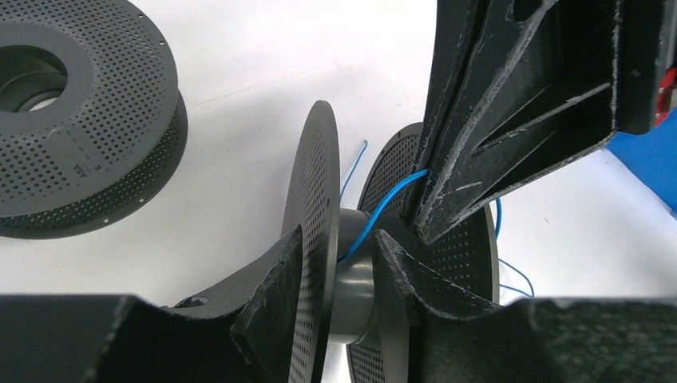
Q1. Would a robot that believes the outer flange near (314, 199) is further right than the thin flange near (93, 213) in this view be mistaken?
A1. no

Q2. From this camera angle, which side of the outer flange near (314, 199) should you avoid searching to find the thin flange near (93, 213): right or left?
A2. right

